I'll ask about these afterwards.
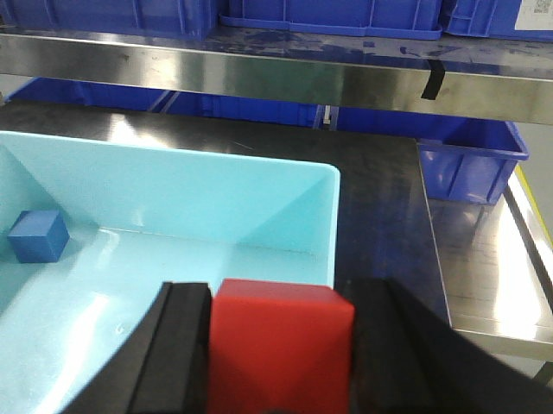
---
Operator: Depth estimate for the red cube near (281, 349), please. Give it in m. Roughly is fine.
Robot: Close to 0.09 m.
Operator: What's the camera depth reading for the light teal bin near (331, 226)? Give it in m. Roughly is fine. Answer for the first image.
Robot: Maybe 0.31 m.
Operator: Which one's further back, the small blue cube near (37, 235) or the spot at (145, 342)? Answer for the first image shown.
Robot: The small blue cube near (37, 235) is deeper.
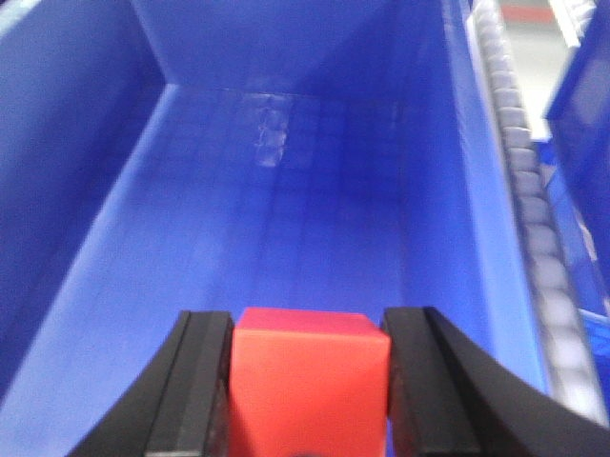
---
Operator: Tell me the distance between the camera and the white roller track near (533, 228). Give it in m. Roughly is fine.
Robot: Approximately 0.47 m.
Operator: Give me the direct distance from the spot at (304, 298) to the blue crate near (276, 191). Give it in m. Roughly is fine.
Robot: The distance is about 0.13 m.
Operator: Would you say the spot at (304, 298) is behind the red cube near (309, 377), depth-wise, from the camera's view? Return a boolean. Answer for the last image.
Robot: true
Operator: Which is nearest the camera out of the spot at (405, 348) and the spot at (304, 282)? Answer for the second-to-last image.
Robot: I'd say the spot at (405, 348).
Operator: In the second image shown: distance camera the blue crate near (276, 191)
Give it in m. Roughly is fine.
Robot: Looks like 0.48 m.
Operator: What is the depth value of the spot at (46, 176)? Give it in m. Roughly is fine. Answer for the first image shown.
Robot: 0.41 m, roughly.
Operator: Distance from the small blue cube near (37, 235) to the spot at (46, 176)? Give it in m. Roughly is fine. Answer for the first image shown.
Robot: approx 0.06 m
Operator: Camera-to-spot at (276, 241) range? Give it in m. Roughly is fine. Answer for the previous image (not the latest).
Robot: About 0.42 m.
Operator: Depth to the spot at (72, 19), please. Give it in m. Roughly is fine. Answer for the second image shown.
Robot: Roughly 0.42 m.
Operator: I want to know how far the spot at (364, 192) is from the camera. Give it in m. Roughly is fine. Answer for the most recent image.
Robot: Looks like 0.48 m.
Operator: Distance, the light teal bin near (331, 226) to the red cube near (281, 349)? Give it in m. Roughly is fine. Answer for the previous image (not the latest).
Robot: 0.22 m
